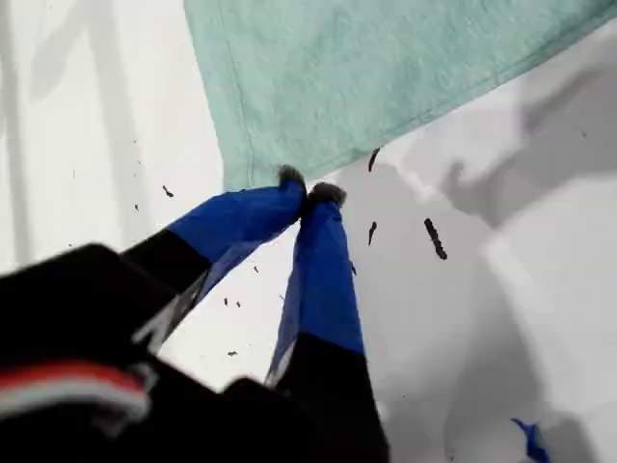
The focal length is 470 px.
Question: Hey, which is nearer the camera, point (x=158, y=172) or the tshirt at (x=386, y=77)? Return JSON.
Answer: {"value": "tshirt at (x=386, y=77)"}

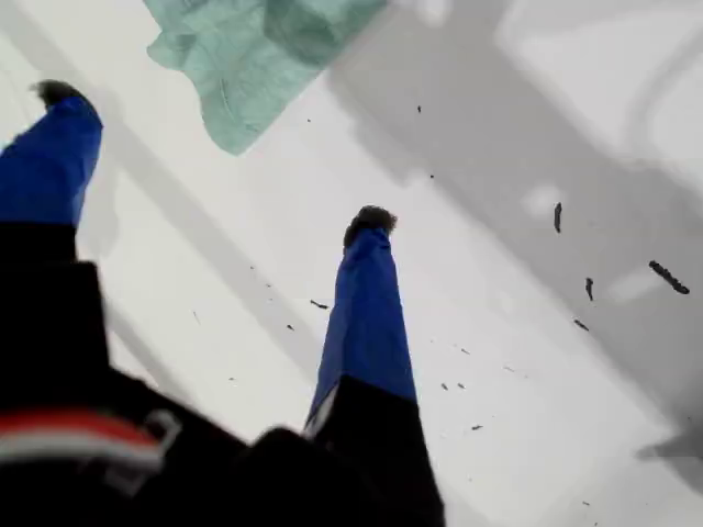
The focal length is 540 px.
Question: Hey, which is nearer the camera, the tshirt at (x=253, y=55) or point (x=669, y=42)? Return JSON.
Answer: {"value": "point (x=669, y=42)"}

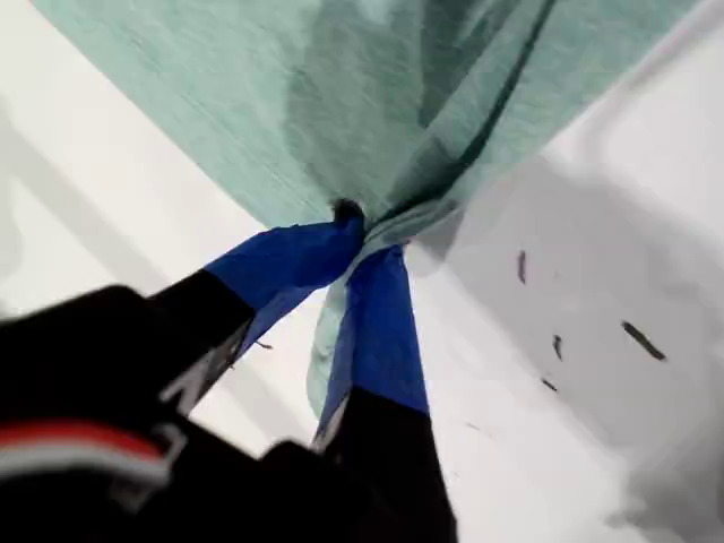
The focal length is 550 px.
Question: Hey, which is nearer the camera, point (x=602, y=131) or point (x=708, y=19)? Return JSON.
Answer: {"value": "point (x=708, y=19)"}

